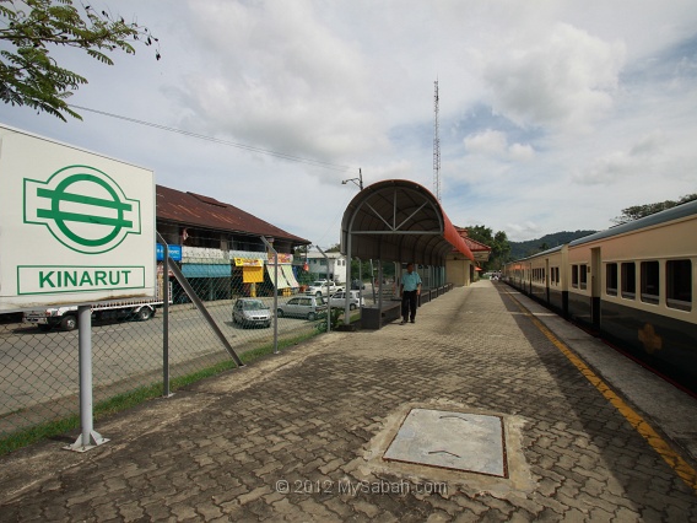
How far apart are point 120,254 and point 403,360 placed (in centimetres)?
441

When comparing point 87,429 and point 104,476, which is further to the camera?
point 87,429

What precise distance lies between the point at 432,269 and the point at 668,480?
19512 millimetres

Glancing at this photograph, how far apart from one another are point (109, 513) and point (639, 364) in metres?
7.11

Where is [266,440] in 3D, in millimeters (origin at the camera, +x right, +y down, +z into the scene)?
(-716, 1581, 3453)

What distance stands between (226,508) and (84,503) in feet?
3.16

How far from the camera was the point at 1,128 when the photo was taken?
276 cm

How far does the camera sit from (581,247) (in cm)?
961

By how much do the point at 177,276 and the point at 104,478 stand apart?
7.77ft

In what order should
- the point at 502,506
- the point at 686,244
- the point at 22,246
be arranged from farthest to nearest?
1. the point at 686,244
2. the point at 22,246
3. the point at 502,506

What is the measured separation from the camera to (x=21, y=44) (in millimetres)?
3576

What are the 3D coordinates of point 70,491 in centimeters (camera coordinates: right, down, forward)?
(-192, 159, 275)

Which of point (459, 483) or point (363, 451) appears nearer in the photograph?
point (459, 483)

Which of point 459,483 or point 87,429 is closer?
point 459,483

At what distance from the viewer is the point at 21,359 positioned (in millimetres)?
10586

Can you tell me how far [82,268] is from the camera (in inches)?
130

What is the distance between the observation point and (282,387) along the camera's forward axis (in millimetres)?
4970

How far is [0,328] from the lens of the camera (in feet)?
56.5

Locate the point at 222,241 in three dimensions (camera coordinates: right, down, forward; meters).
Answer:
(-9.04, -1.46, 28.32)

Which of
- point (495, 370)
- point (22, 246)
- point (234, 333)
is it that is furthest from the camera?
point (234, 333)

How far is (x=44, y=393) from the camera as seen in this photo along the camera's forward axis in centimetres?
715

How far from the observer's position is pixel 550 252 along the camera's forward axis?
46.5 ft

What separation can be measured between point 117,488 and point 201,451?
64cm
